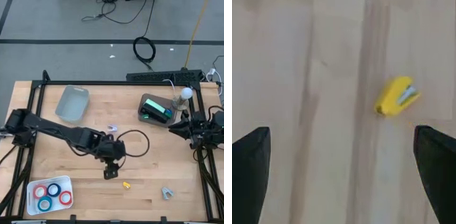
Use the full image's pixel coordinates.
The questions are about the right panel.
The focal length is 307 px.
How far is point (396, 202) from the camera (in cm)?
26.0
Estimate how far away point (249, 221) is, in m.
0.08
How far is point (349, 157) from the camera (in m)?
0.26
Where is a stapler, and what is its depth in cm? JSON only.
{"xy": [398, 95], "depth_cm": 25.8}
